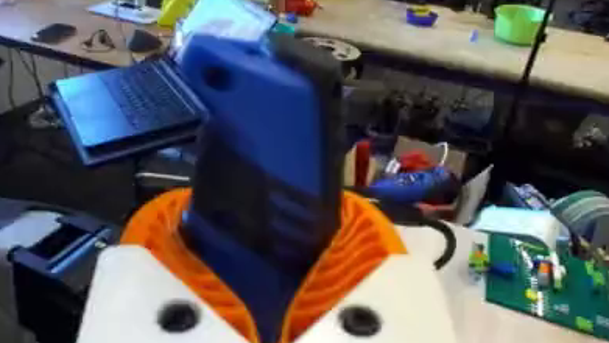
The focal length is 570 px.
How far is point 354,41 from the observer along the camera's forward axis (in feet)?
6.97

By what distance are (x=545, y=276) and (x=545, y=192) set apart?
1.64 metres

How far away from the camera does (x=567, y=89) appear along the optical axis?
202.8cm

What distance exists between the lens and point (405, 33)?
231.9 cm

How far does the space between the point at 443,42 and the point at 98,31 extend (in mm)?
1302

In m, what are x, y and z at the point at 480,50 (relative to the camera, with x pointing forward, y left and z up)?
(2.233, -0.665, 0.462)

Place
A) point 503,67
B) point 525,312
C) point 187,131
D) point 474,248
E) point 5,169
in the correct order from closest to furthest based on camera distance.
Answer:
point 525,312 → point 474,248 → point 187,131 → point 503,67 → point 5,169

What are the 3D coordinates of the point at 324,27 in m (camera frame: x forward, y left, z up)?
(2.214, -0.076, 0.560)

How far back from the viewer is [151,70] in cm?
122.2

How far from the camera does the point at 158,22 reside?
6.089 feet

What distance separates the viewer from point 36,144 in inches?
104.70

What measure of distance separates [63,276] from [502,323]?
0.53 m

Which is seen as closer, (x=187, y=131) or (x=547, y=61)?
(x=187, y=131)

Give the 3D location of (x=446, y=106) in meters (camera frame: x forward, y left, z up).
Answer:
(3.248, -0.781, 0.362)

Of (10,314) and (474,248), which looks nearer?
(10,314)

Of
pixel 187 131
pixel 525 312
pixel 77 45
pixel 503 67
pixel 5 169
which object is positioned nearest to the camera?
pixel 525 312

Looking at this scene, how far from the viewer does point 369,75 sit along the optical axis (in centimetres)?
319.8

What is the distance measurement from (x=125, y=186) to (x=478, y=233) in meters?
1.93

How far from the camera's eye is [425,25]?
8.085ft

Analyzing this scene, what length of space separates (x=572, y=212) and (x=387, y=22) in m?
1.55

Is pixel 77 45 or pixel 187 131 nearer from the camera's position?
pixel 187 131

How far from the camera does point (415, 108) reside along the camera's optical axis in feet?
9.85

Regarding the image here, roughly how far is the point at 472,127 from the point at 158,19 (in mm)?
1776
